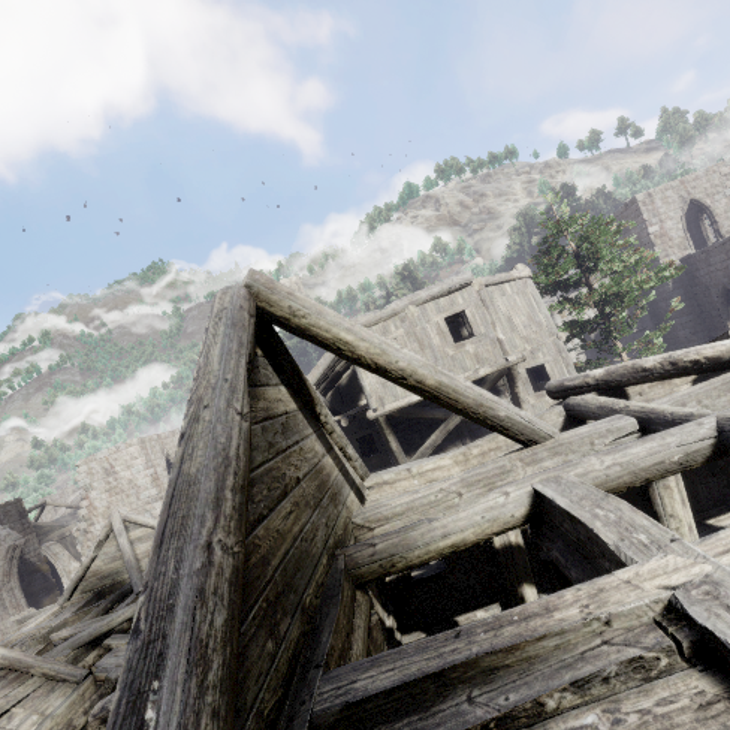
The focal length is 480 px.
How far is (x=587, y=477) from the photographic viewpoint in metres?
4.81

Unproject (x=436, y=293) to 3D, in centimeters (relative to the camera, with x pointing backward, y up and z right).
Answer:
(-1546, 223, 230)

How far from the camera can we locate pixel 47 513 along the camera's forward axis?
7230 centimetres

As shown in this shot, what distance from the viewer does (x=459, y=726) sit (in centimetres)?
226

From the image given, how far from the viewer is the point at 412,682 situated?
2.58 m

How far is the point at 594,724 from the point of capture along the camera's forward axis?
81.0 inches

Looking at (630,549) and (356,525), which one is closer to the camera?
(630,549)

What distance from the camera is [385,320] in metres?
15.7

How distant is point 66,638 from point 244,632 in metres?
18.9

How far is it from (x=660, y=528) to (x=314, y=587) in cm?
273

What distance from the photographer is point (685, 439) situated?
4.75 metres

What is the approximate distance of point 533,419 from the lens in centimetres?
657

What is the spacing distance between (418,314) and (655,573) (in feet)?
43.0

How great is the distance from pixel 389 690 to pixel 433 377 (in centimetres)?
377

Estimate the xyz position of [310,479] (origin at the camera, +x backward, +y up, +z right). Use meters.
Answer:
(-5.33, -1.30, -0.61)

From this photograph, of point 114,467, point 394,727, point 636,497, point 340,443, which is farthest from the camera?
point 114,467

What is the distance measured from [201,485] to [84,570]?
82.2ft

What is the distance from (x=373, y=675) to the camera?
2.75 meters

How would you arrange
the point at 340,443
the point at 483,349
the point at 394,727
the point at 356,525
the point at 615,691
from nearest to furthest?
the point at 615,691 → the point at 394,727 → the point at 356,525 → the point at 340,443 → the point at 483,349

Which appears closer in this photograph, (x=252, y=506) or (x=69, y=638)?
(x=252, y=506)

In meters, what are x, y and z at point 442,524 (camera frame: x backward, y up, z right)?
(-4.89, -1.67, 0.81)

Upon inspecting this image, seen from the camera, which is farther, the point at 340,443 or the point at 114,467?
the point at 114,467

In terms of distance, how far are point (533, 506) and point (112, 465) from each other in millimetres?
31351
